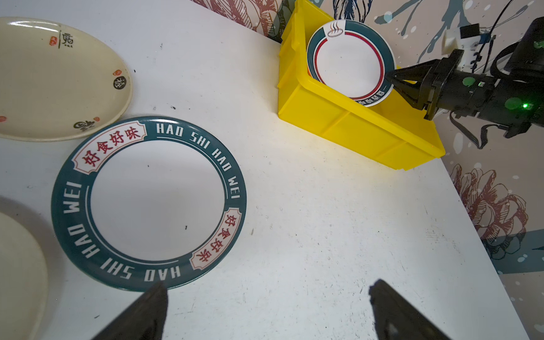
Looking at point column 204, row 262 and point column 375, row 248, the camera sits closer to point column 204, row 262.
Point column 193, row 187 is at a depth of twenty-five centimetres.
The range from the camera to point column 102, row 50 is twenty-six centimetres.
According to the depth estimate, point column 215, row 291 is twenty-two centimetres from the camera.
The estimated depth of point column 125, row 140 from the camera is twenty-three centimetres.
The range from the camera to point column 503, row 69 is thirty-one centimetres.
